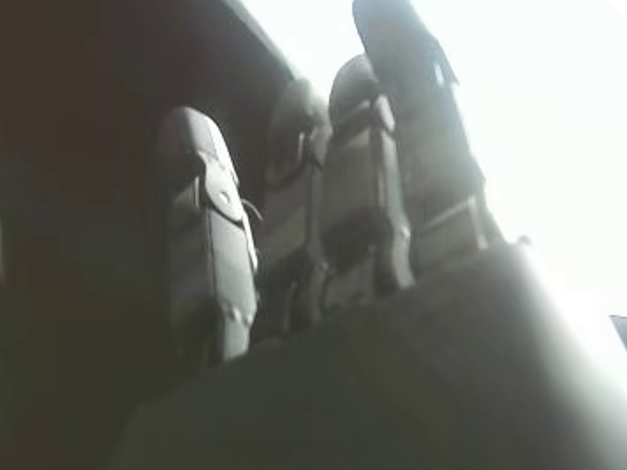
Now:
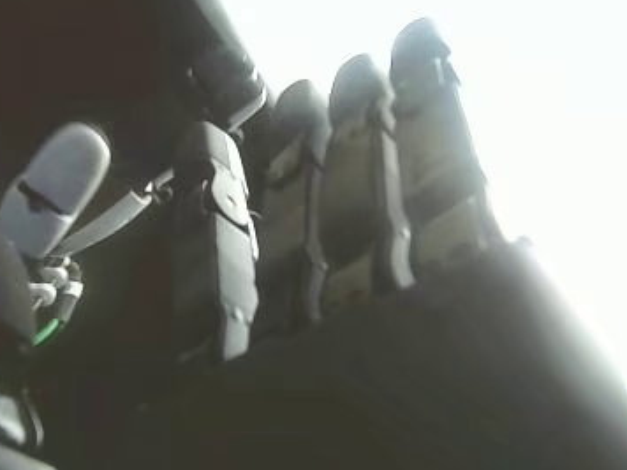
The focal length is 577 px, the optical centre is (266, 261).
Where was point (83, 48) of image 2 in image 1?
[71, 27]
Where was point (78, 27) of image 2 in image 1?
[62, 5]
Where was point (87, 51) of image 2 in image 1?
[75, 31]
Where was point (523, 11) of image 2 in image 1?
out of view
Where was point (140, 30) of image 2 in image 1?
out of view
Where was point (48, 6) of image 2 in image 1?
out of view
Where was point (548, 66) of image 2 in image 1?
out of view
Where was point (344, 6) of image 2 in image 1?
out of view
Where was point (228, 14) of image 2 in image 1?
out of view
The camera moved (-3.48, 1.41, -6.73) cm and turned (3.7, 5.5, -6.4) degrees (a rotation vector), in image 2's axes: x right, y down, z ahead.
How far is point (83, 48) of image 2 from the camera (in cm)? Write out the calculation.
Match in image 1: (71, 27)
Lens distortion: small
Without the rotation = (71, 27) rotated by (-3.7, -5.5, 6.4) degrees = (39, 39)
Shift in x = 39 − 83 = -44 px
Pixels from centre = 39 − 266 = -227 px
Depth = (focal length × move right − pixels from centre × move ahead) ÷ shift = (577 × (-3.48) − (-227) × (-6.73)) ÷ (-44) = (-2007.96 − 1527.71) ÷ (-44) = -3535.67 ÷ (-44) = 80.4 cm
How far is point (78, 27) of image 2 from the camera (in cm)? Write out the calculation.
Match in image 1: (62, 5)
Lens distortion: small
Without the rotation = (62, 5) rotated by (-3.7, -5.5, 6.4) degrees = (33, 16)
Shift in x = 33 − 78 = -45 px
Pixels from centre = 33 − 266 = -233 px
Depth = (focal length × move right − pixels from centre × move ahead) ÷ shift = (577 × (-3.48) − (-233) × (-6.73)) ÷ (-45) = (-2007.96 − 1568.09) ÷ (-45) = -3576.05 ÷ (-45) = 79.5 cm
